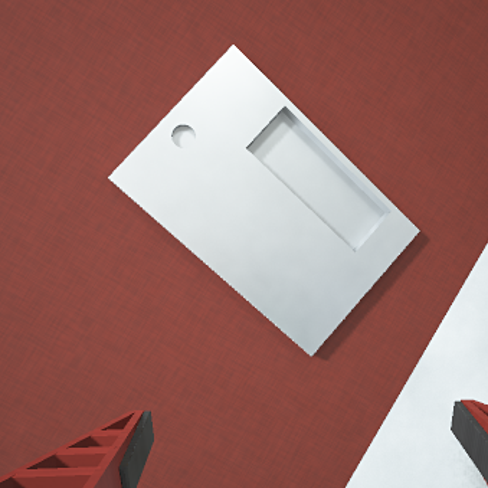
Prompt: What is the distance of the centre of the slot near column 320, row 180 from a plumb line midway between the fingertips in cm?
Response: 10.7

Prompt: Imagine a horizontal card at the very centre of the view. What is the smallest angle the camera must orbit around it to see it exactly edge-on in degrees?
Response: 85

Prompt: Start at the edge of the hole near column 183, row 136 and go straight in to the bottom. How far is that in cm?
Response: 0.4

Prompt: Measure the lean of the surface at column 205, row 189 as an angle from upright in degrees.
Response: 90

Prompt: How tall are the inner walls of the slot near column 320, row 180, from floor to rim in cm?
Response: 1.0

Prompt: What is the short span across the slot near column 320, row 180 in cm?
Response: 3.9

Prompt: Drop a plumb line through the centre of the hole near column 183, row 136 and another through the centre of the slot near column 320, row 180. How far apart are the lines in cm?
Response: 9.5

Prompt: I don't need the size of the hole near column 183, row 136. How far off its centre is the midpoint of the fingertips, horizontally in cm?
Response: 12.8

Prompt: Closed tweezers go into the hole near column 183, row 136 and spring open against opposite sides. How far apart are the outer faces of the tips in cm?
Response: 1.5

